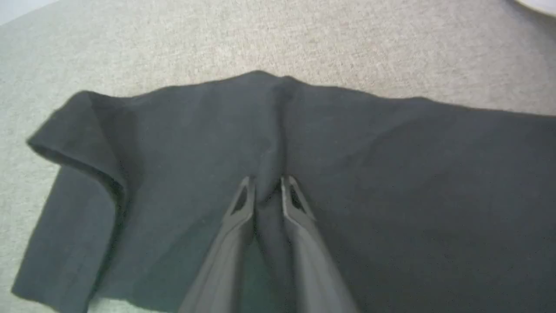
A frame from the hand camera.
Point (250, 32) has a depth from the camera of 0.154 m.
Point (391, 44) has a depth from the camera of 0.131 m.
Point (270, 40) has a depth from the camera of 0.147 m.
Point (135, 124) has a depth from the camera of 0.129 m.
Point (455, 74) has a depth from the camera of 0.118 m.
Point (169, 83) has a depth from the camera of 0.146 m.
